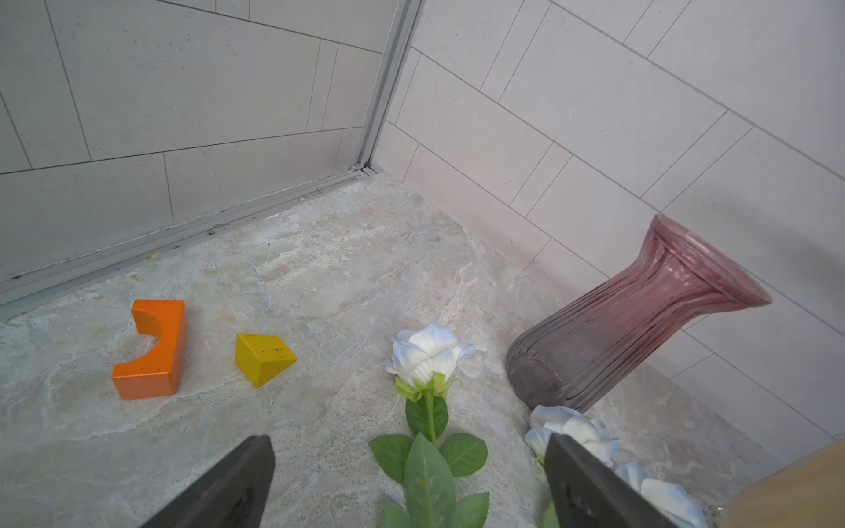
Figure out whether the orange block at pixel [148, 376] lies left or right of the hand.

Left, as far as I can tell.

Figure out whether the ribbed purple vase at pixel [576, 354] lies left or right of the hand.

Right, as far as I can tell.

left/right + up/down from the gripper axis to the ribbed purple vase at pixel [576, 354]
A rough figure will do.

Go 17 centimetres to the right and 12 centimetres down.

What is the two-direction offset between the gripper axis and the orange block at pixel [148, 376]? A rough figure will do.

The alignment correction needed for the orange block at pixel [148, 376] in the tool frame is 17 centimetres to the left and 5 centimetres down.

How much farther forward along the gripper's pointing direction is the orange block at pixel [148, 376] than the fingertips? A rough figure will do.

That'd be 8 centimetres.

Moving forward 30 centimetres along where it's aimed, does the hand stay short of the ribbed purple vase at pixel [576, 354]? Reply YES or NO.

NO

